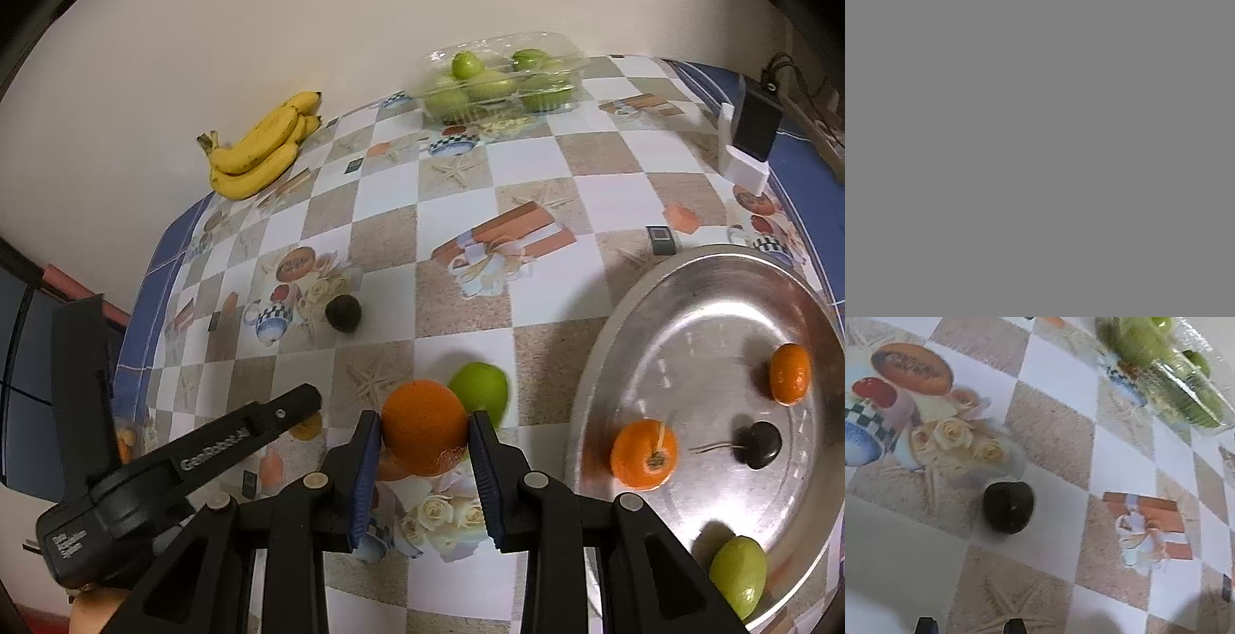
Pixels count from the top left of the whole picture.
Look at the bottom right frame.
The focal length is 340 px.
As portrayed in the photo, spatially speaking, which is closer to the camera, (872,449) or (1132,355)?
(872,449)

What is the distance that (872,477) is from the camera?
0.151m

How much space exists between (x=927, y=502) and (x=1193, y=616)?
0.220m

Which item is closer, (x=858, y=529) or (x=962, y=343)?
(x=858, y=529)

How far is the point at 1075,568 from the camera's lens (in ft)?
0.628

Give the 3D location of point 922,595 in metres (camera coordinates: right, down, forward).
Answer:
(-0.052, 0.054, 0.140)

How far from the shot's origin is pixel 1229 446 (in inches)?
16.23

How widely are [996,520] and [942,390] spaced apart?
8.8 cm

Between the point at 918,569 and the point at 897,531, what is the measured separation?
20 millimetres

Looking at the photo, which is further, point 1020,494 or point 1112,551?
point 1112,551

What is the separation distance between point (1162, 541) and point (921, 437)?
0.186 m

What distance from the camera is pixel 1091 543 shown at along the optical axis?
20.5 centimetres

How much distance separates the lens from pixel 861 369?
0.172 metres

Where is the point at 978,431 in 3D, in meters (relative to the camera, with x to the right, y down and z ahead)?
(-0.035, -0.026, 0.194)

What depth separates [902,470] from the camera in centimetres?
16.1

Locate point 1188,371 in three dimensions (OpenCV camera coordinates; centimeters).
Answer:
(15.2, -10.8, 30.8)

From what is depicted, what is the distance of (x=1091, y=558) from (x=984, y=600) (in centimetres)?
7.5

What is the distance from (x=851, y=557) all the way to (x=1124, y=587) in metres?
0.162

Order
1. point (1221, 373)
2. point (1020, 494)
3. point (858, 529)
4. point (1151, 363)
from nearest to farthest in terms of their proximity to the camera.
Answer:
point (858, 529) → point (1020, 494) → point (1151, 363) → point (1221, 373)

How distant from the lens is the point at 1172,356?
307 mm

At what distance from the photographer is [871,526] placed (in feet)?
0.461

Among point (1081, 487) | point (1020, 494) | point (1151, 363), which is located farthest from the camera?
point (1151, 363)

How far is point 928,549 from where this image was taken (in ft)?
0.494
